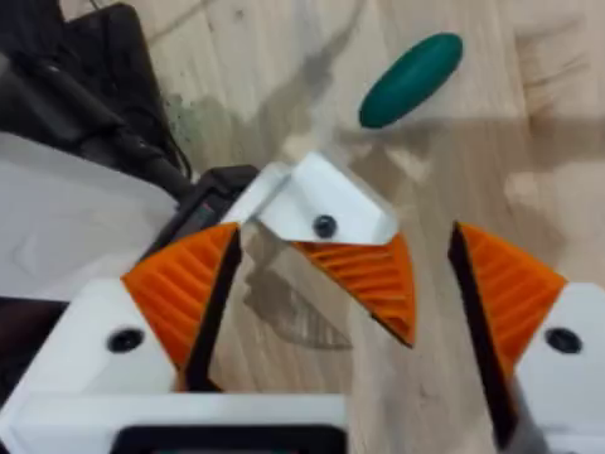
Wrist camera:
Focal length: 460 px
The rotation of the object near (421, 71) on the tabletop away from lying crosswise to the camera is 44°.
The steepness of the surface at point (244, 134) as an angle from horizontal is 0°.
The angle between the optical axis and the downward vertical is 21°.
